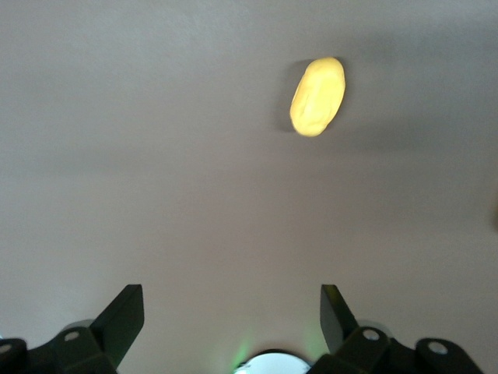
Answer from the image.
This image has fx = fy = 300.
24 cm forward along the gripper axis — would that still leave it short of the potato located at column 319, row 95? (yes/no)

No

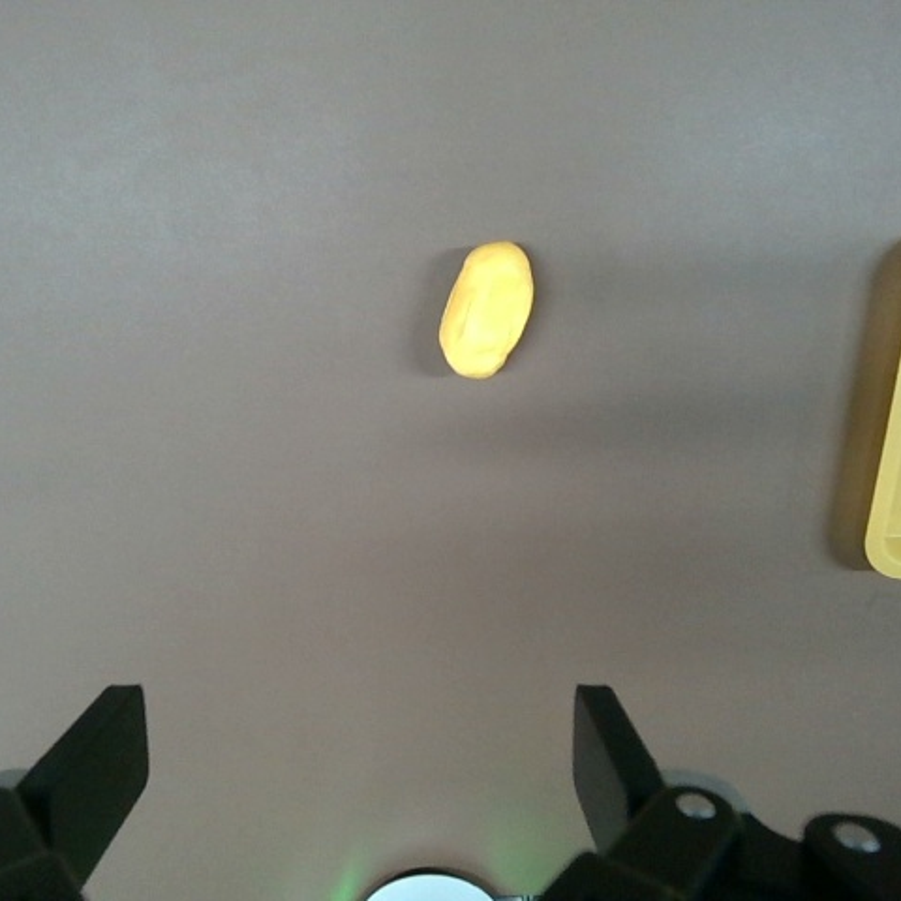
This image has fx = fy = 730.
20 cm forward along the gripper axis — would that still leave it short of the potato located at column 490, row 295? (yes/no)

Yes

